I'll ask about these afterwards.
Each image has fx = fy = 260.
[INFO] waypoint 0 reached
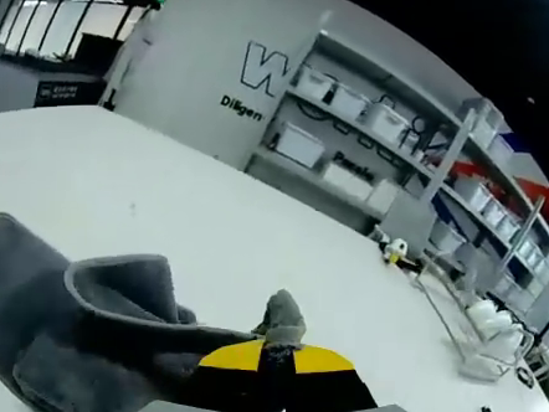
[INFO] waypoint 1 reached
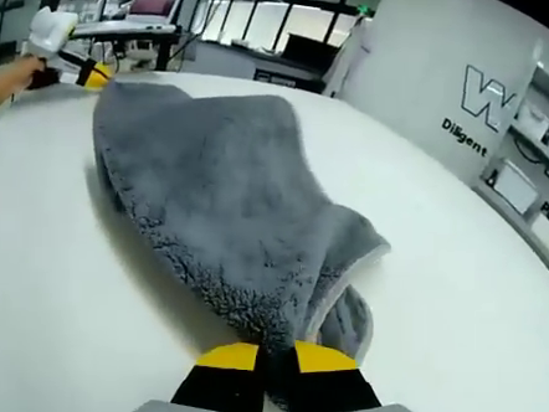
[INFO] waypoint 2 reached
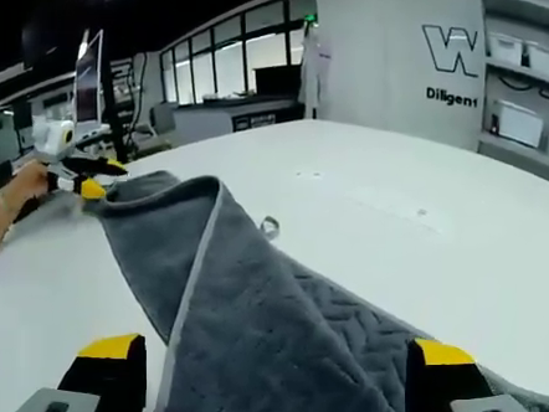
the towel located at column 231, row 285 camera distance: 20.1 cm.
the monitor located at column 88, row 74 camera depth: 49.5 cm.
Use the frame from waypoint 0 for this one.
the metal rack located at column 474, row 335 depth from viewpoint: 48.8 cm.
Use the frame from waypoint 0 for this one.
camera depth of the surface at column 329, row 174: 224.4 cm.
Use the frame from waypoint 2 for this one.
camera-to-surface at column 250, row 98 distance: 265.0 cm.
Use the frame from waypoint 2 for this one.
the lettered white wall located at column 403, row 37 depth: 191.9 cm.
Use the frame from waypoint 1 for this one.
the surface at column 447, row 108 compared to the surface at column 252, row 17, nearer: The surface at column 447, row 108.
